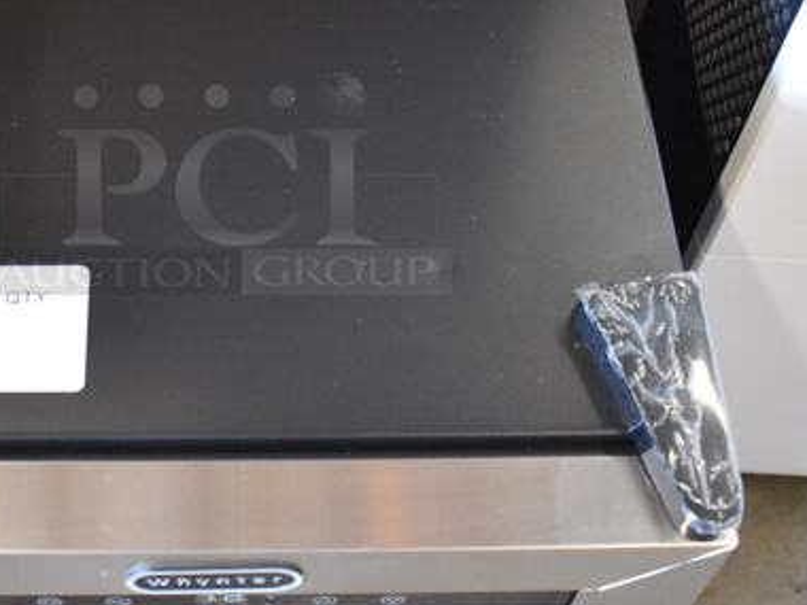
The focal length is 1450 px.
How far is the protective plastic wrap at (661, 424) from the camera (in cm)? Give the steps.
Opposite edges: (628, 279), (687, 540)
True size ≈ 8.9 cm
Size in pixels = √((687 − 628)² + (540 − 279)²) = 268 px
Depth = focal length × true size / size in pixels = 1450 × 8.9 / 268 = 48.2 cm
